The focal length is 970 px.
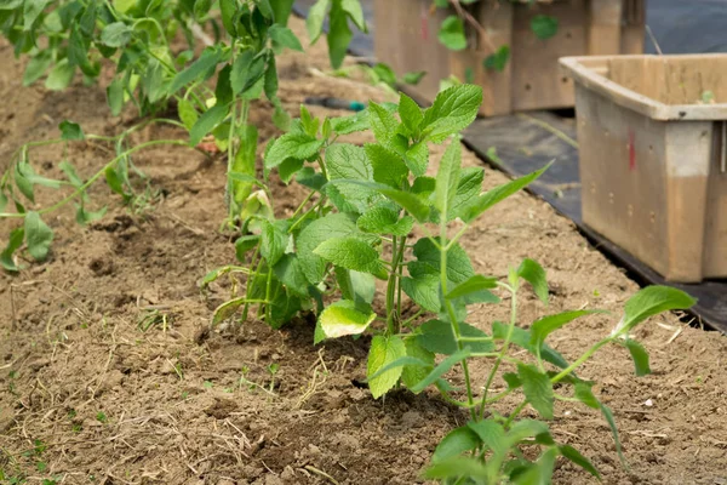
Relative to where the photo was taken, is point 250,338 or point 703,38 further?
point 703,38

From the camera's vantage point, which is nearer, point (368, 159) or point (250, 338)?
point (368, 159)

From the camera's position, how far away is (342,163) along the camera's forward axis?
1709 mm

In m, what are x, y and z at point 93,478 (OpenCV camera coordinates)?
(-0.45, 0.40, 1.63)

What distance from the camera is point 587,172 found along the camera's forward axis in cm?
285

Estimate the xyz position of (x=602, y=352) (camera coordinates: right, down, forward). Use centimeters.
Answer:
(52, 24, 210)

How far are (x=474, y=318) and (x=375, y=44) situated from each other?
10.2 feet

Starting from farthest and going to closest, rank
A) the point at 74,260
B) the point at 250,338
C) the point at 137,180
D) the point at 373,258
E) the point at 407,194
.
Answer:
the point at 137,180, the point at 74,260, the point at 250,338, the point at 373,258, the point at 407,194

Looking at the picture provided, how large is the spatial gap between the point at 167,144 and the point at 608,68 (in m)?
1.45

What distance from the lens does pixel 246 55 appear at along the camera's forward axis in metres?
2.14

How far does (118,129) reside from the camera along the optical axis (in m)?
3.42

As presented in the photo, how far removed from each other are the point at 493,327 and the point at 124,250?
1.46m

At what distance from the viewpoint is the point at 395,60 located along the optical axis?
477cm

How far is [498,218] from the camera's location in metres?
2.88

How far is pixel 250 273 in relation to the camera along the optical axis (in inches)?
76.9

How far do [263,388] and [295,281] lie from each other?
0.70 feet

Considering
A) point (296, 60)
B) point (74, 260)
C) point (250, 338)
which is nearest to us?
point (250, 338)

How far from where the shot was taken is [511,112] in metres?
4.12

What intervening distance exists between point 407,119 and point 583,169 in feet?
4.78

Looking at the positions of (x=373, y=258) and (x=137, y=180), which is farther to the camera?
(x=137, y=180)

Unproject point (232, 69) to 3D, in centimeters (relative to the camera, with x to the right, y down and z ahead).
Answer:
(-30, -39, 219)

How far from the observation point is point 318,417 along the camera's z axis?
174cm

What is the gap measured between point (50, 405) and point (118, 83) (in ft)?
3.57
